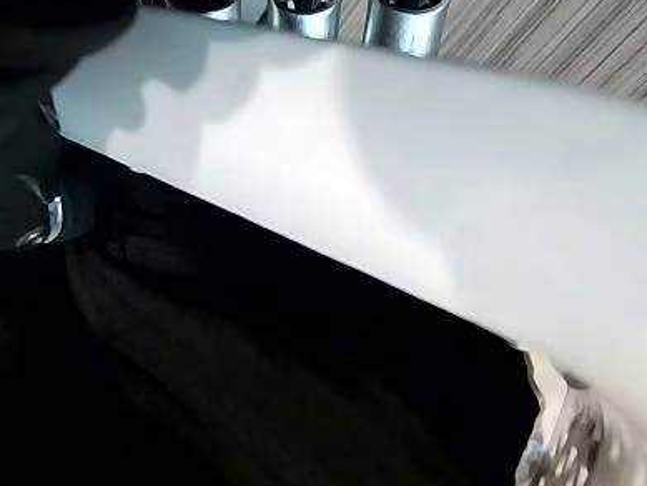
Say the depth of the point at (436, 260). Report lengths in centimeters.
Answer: 6.1 centimeters
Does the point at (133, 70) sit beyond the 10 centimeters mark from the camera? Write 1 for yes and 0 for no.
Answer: 0
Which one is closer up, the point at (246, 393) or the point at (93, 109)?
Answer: the point at (93, 109)
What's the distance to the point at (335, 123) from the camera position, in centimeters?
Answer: 6.1 centimeters
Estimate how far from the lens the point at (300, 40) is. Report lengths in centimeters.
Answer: 6.3 centimeters
